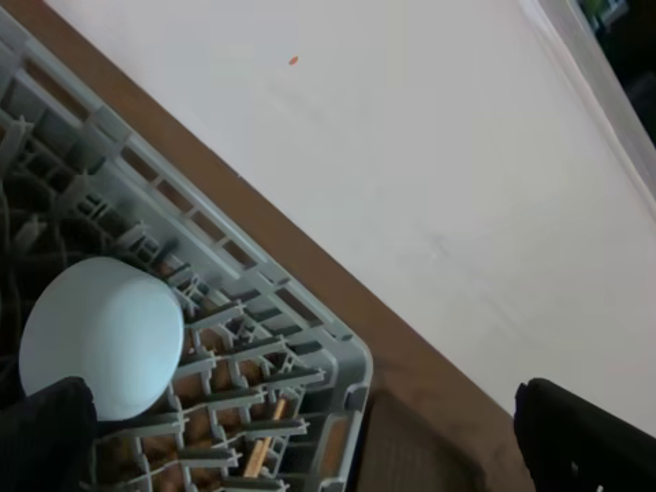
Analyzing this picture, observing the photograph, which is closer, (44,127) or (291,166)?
(44,127)

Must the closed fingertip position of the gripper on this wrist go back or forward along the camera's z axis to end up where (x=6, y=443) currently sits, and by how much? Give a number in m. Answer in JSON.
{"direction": "back", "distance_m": 0.026}

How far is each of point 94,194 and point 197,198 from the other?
10.1 cm

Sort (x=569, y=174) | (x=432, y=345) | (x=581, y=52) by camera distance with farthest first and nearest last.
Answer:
(x=432, y=345), (x=569, y=174), (x=581, y=52)

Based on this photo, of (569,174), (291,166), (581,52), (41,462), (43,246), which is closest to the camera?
(41,462)

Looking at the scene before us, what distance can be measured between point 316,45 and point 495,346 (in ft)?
1.759

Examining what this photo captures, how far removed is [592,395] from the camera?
759 millimetres

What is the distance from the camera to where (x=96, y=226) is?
1.283 ft

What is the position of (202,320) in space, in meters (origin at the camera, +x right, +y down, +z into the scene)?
(-0.126, 0.074, 0.437)

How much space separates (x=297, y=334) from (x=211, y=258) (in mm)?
129

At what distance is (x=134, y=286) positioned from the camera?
304 mm

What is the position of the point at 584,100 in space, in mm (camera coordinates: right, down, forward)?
(236, -135, 422)

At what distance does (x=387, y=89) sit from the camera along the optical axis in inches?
17.54

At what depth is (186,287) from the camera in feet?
1.429

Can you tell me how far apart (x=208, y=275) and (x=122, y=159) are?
5.47 inches

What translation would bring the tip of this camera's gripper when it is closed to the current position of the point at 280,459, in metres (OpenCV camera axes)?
(-0.042, 0.185, 0.354)

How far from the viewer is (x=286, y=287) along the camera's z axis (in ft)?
1.425

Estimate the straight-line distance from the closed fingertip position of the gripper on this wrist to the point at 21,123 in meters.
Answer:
0.321

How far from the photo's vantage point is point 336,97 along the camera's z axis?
46.2 centimetres

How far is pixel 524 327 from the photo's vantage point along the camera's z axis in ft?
2.191

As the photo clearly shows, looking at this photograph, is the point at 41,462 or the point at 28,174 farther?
the point at 28,174

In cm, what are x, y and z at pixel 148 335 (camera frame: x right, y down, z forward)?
(-12.9, 6.4, 31.0)

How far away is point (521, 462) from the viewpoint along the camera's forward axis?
840 mm

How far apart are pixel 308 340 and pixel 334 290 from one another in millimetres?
145

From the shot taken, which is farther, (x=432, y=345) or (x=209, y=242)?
(x=432, y=345)

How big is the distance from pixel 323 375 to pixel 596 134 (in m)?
0.363

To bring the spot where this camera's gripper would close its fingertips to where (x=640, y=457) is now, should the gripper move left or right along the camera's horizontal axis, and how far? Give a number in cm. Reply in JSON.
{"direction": "right", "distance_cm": 5.1}
